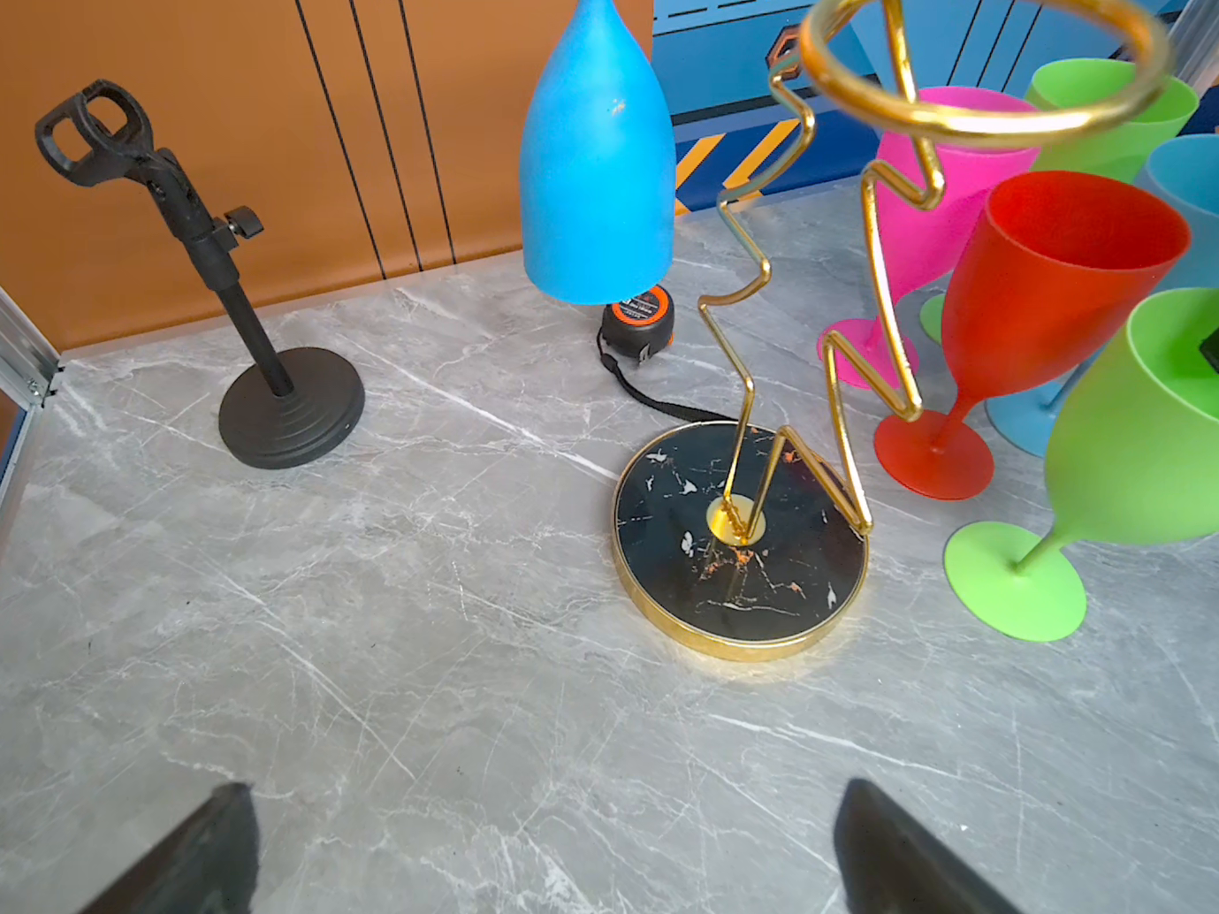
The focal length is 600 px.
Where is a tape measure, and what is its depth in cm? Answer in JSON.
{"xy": [636, 329], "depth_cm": 46.0}
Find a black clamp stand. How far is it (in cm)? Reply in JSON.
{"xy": [295, 399], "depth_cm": 45.5}
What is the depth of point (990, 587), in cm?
35.4
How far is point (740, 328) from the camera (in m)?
0.50
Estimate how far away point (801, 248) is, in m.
0.56
